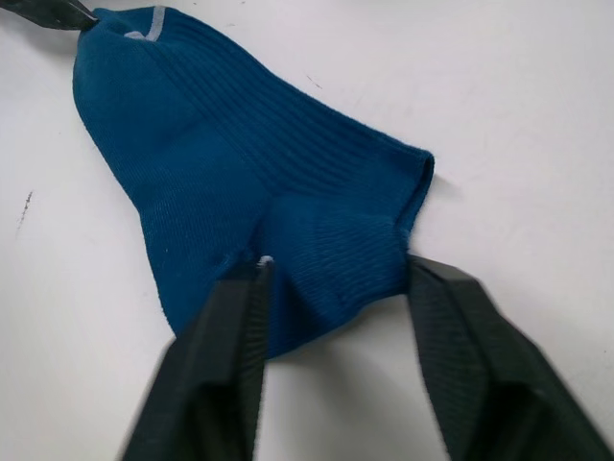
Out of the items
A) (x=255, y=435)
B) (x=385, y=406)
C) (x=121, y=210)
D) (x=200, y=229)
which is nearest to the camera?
(x=255, y=435)

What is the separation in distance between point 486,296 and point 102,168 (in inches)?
6.06

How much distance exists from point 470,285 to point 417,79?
0.327 ft

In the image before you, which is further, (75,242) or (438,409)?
(75,242)

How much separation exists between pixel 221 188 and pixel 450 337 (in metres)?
0.088

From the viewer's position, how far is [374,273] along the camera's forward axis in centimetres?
9.6

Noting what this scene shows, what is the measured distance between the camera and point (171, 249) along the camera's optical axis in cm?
12.0

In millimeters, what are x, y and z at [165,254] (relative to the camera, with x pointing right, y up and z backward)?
(-46, -8, -121)

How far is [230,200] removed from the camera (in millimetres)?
125

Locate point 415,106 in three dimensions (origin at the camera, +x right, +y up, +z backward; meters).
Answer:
(0.040, 0.046, -0.139)

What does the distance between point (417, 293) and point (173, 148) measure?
0.348ft

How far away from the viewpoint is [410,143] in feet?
0.433

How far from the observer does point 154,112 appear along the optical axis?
15.1cm

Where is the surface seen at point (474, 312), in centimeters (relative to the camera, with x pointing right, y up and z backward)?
(3.0, -1.5, -6.7)

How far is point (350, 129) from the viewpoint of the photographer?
0.128 meters

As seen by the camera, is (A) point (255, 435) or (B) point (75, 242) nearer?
(A) point (255, 435)

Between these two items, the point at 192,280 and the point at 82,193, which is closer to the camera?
the point at 192,280

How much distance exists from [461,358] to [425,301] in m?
0.019

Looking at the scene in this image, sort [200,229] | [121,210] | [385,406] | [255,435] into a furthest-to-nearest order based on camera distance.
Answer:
[121,210] → [200,229] → [385,406] → [255,435]

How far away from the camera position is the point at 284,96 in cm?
14.4

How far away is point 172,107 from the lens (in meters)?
0.151

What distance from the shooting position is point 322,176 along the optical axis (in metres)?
0.124

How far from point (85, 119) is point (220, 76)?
0.065 m
